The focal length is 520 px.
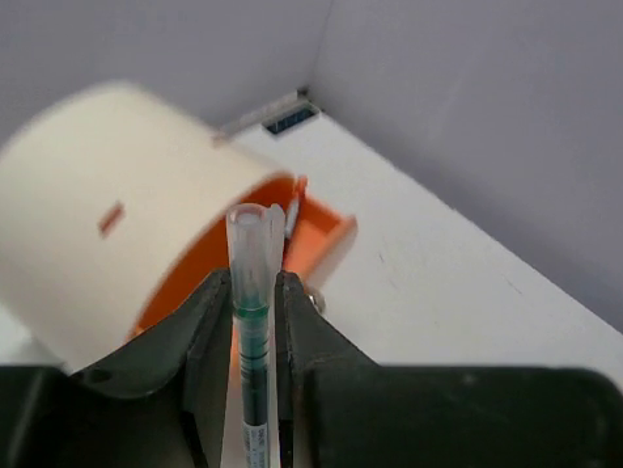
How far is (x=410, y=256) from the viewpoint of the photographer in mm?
708

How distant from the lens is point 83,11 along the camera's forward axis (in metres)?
0.494

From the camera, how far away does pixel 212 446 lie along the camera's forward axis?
3.71 inches

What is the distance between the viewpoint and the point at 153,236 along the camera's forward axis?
32.7 cm

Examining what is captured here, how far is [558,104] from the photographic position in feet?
2.202

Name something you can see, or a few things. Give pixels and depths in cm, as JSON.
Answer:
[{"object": "thin green pen", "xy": [250, 353], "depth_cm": 14.5}, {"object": "organiser", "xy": [113, 220], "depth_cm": 33.2}]

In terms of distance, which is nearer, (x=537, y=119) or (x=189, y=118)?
(x=189, y=118)

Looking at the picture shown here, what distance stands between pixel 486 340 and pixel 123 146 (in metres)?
0.491

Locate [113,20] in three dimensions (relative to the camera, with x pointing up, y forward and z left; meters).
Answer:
(0.228, 0.529, 0.212)

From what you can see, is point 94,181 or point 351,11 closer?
point 94,181

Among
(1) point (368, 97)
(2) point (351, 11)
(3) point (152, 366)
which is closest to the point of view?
(3) point (152, 366)

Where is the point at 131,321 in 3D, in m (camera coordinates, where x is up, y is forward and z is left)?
(-0.056, 0.322, 0.115)

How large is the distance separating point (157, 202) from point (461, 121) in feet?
1.831

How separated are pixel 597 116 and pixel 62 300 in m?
0.633

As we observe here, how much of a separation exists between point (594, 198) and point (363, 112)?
0.374 metres

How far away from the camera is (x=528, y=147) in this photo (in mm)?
723

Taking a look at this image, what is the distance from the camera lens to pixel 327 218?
436mm

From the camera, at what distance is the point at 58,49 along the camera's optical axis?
0.501 meters
